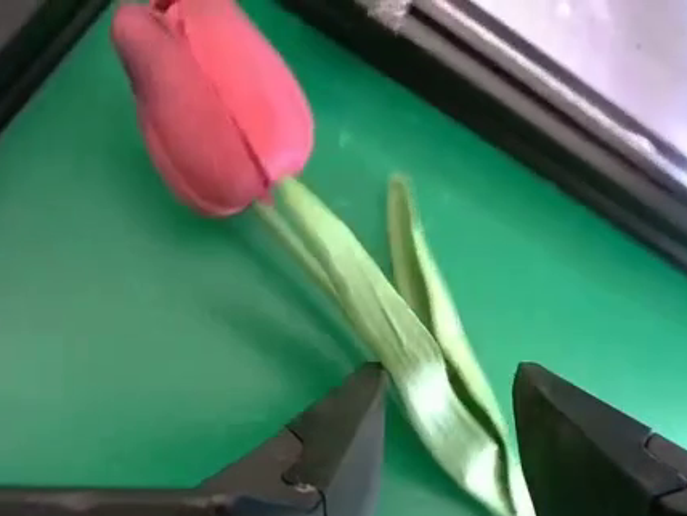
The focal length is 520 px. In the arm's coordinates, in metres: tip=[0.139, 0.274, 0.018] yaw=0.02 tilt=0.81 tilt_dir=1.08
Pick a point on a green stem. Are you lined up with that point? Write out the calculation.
Green stem: at (381, 314)
Where the gripper would land, going straight down: (358, 406)
Gap right in the image ≈ 0.000 m
Gap up in the image ≈ 0.023 m
Image right, in the arm's axes = (cos(yaw), sin(yaw)) = (cos(0.02), sin(0.02)) = (1.000, 0.020)
Image up, in the arm's axes = (-sin(yaw), cos(yaw)) = (-0.020, 1.000)
Move = gap right × image right + gap up × image up = 0.000 × (1.000, 0.020) + 0.023 × (-0.020, 1.000) = (0.000, 0.023) m
Goal = tip + move = (0.139, 0.274) + (0.000, 0.023) = (0.139, 0.297) m
Length of the move = √(0.000² + 0.023²) = 0.023 m
Lined up (within 0.02 m)? 0.023 ≥ 0.02, so no
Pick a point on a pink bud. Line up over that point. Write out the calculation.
Pink bud: at (214, 105)
Where the gripper would land, going straight down: (358, 406)
Gap right in the image ≈ -0.050 m
Gap up in the image ≈ 0.061 m
Image right, in the arm's axes = (cos(yaw), sin(yaw)) = (cos(0.02), sin(0.02)) = (1.000, 0.020)
Image up, in the arm's axes = (-sin(yaw), cos(yaw)) = (-0.020, 1.000)
Move = gap right × image right + gap up × image up = -0.050 × (1.000, 0.020) + 0.061 × (-0.020, 1.000) = (-0.051, 0.060) m
Goal = tip + move = (0.139, 0.274) + (-0.051, 0.060) = (0.088, 0.334) m
Length of the move = √((-0.051)² + 0.060²) = 0.079 m
Lined up to begin with (within 0.02 m)? 0.079 ≥ 0.02, so no
